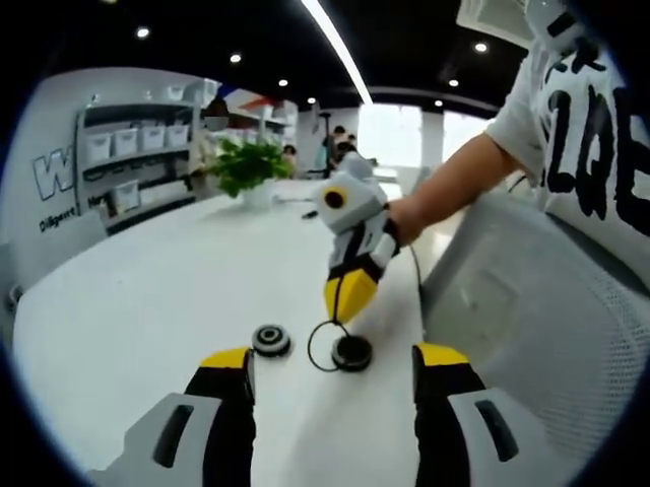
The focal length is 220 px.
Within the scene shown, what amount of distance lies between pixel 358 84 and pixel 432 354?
452.6 centimetres

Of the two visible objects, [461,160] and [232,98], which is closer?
[461,160]

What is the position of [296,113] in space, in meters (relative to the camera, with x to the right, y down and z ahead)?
(-0.744, -2.968, 3.976)

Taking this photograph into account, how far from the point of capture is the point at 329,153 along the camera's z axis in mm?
2057

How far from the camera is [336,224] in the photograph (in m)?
0.27

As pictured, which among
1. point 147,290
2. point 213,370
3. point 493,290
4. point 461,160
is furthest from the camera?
point 147,290

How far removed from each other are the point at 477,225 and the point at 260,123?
3.59m

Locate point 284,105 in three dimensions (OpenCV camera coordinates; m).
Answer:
(-0.916, -2.917, 3.576)

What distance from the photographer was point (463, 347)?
0.683 feet

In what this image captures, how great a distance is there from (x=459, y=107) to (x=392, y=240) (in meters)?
5.20

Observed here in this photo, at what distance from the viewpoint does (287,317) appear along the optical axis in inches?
10.96

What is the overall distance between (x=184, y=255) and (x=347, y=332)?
44.1cm

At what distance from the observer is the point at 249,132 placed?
2.91 metres

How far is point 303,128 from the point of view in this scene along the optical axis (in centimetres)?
440.6

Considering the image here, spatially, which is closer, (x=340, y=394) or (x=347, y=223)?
(x=340, y=394)

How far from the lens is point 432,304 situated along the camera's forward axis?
1.021 feet

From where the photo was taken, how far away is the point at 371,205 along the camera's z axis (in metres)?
0.24
